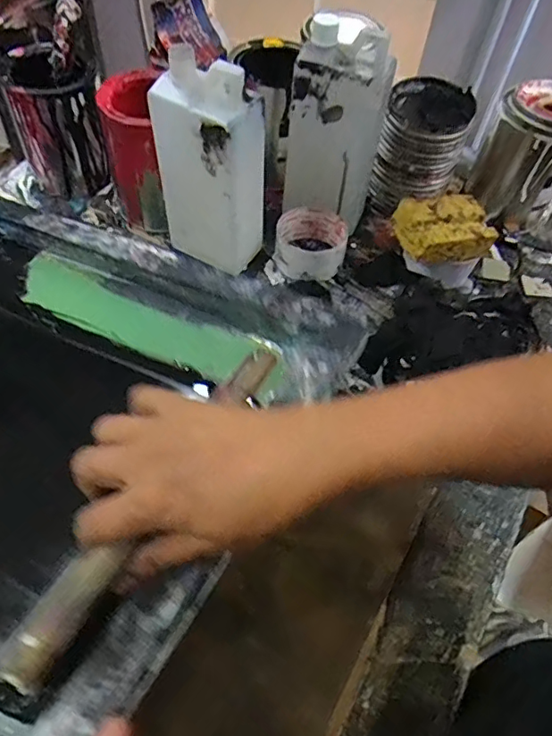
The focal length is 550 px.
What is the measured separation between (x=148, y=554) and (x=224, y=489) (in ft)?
0.217

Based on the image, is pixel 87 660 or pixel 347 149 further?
pixel 347 149

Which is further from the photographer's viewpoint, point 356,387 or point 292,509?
point 356,387

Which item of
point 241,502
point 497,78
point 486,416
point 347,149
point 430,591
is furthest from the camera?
point 497,78

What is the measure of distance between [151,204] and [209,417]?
403 millimetres

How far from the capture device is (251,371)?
377mm

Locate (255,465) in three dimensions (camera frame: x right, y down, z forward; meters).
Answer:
(-0.011, 0.052, 0.290)

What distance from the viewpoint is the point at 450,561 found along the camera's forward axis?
478mm

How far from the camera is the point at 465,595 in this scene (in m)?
0.464

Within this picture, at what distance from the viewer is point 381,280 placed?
63.7cm

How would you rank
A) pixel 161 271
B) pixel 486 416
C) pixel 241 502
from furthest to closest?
pixel 161 271 → pixel 486 416 → pixel 241 502

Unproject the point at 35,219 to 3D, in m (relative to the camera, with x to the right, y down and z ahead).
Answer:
(-0.269, -0.166, 0.610)

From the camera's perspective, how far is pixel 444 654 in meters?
0.435

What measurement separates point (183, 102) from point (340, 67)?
161 mm

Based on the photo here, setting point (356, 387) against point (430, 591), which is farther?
point (356, 387)

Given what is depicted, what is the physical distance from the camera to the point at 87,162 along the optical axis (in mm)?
686

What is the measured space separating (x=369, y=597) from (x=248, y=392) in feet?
1.059

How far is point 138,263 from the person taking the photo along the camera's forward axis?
21.48 inches

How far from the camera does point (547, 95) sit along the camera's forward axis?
0.620m

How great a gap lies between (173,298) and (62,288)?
0.132 metres

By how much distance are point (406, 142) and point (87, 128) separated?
1.244ft

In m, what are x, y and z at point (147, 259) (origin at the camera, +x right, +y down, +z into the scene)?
(-0.128, -0.108, 0.545)

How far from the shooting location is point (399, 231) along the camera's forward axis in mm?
609
